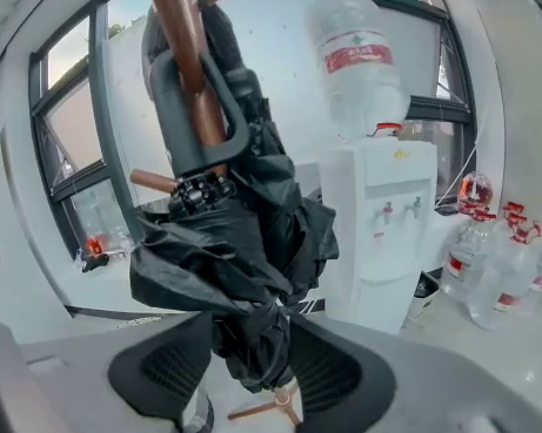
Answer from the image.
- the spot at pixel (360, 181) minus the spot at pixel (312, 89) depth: -45 cm.
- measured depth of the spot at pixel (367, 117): 44 cm.
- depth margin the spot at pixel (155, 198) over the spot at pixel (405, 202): 60 cm.
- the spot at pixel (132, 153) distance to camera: 93 cm.
